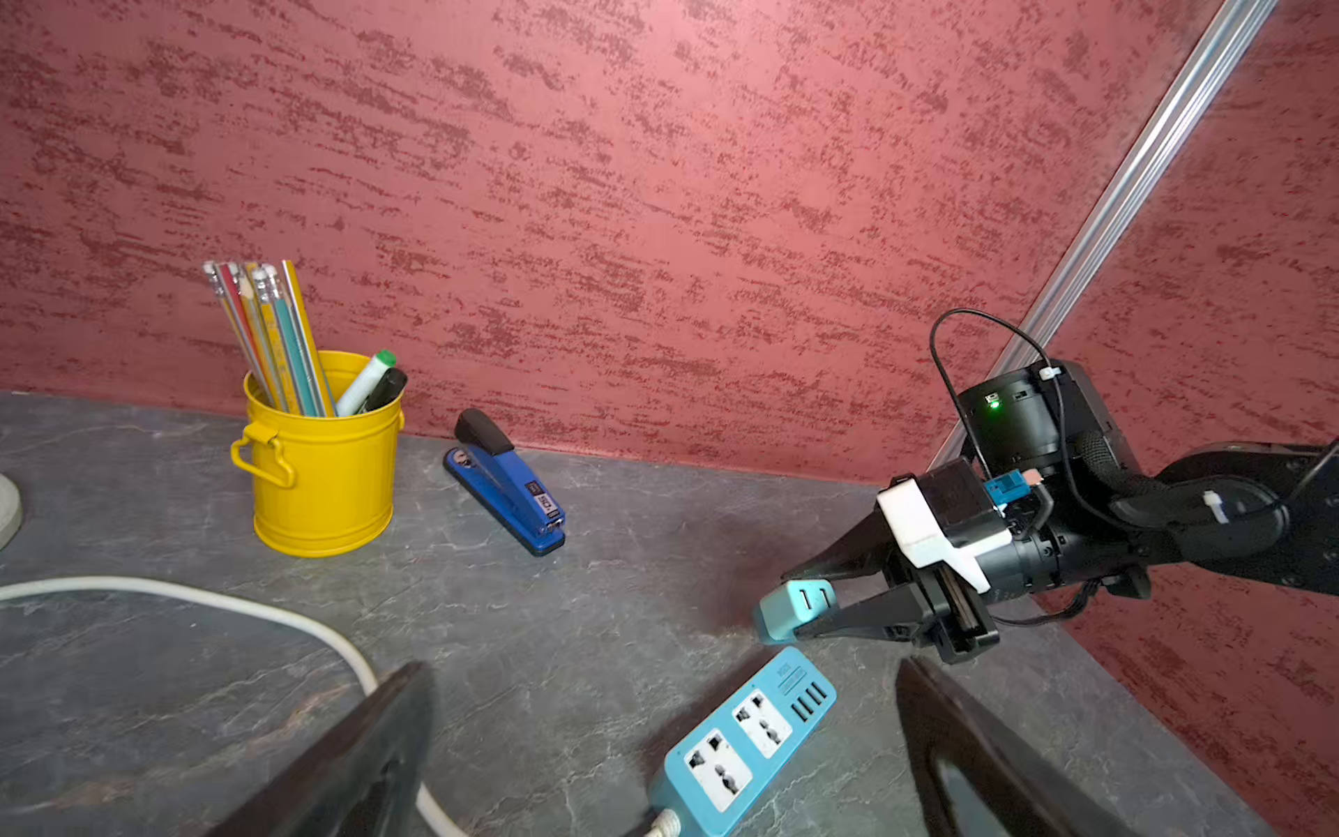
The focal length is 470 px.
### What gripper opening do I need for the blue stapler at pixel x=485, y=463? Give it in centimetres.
5.8 centimetres

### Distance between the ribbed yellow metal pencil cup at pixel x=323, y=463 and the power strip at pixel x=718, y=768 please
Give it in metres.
That's roughly 0.318 metres.

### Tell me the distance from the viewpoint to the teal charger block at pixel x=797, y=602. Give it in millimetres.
Estimated at 302 millimetres.

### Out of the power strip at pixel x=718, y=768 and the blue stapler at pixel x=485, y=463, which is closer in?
Should be the power strip.

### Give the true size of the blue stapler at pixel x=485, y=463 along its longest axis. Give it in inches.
It comes to about 5.8 inches.

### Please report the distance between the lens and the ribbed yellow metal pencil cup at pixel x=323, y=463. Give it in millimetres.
The ribbed yellow metal pencil cup at pixel x=323, y=463 sits about 317 millimetres away.

